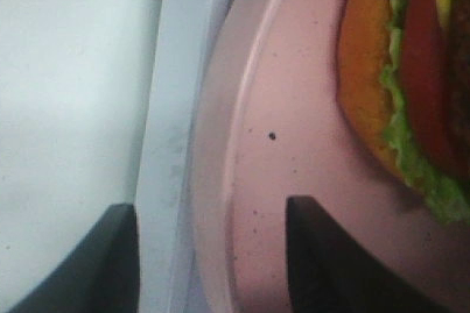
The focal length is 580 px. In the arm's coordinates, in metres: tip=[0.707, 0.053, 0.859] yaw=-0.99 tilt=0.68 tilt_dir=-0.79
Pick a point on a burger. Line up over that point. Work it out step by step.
Burger: at (463, 54)
Spot straight below the gripper: (33, 137)
Offset right in the picture ≈ 0.090 m
Offset up in the picture ≈ 0.031 m
Picture right, in the arm's axes = (cos(yaw), sin(yaw)) = (cos(-0.99), sin(-0.99)) = (0.549, -0.836)
Picture up, in the arm's axes = (-sin(yaw), cos(yaw)) = (0.836, 0.549)
Move = offset right × picture right + offset up × picture up = 0.090 × (0.549, -0.836) + 0.031 × (0.836, 0.549) = (0.075, -0.058) m
New position = tip + move = (0.707, 0.053) + (0.075, -0.058) = (0.782, -0.005) m
Length of the move = √(0.075² + (-0.058)²) = 0.095 m
Already lined up (within 0.02 m)? 0.095 ≥ 0.02, so no
